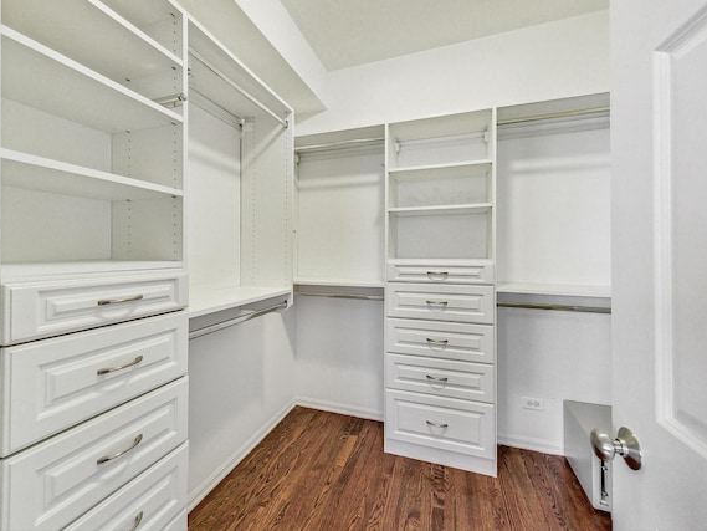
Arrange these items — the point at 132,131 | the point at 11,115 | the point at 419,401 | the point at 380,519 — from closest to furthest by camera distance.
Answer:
the point at 11,115 → the point at 132,131 → the point at 380,519 → the point at 419,401

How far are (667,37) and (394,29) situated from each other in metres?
2.04

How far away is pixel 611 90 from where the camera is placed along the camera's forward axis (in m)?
0.63

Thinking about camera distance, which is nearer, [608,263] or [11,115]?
[11,115]

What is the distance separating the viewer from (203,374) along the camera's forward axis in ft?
5.57

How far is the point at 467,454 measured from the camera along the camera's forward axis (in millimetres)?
1962

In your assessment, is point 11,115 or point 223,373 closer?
point 11,115

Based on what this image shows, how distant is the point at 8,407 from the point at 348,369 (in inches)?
84.0

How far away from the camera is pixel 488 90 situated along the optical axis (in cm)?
224

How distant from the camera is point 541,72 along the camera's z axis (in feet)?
7.03

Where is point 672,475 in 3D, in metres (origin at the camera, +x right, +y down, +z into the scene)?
(0.42, 0.28, 0.46)

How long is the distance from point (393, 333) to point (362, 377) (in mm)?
691

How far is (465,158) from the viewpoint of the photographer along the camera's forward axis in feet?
7.64

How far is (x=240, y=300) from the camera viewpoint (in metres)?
1.49

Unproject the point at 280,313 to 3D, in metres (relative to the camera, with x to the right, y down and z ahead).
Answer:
(-0.56, 0.37, 2.51)

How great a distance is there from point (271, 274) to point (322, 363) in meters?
1.03

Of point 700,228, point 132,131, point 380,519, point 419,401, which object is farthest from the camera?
point 419,401

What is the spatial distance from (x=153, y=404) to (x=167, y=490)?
31 centimetres

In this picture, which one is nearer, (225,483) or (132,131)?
(132,131)

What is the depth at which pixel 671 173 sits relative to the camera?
18.4 inches

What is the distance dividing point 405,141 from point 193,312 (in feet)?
6.15

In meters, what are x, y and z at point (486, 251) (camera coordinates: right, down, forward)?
(0.88, -0.09, 2.26)

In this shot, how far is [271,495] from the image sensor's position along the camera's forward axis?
1719mm
